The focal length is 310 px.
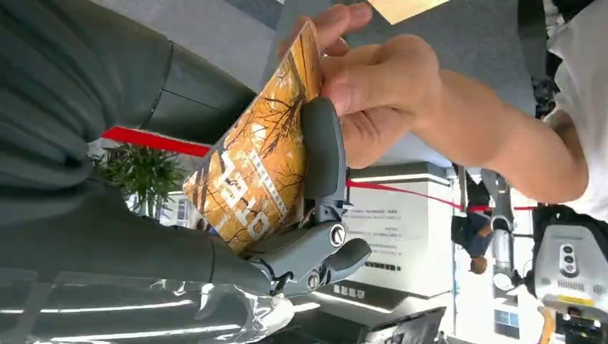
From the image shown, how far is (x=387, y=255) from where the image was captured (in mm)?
5332

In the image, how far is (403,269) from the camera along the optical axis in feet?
16.757

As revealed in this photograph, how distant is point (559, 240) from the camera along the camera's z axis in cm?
139.7

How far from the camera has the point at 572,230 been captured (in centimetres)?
137.0

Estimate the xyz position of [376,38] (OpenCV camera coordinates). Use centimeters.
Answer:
(43.6, -83.0, 188.6)

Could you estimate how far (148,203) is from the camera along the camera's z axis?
259.3cm

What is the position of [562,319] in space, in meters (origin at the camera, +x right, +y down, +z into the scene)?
(1.166, 0.661, 1.391)

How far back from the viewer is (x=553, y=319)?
138.7 cm

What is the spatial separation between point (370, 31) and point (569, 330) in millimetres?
1802

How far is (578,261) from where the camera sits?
1.338 meters

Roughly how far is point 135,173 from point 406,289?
14.253 ft

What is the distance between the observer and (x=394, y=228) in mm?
5342

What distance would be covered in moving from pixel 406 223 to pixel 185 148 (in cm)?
467.7

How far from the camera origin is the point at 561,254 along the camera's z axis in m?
1.382

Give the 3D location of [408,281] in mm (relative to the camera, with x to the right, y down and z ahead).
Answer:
(1682, 1742, 5015)
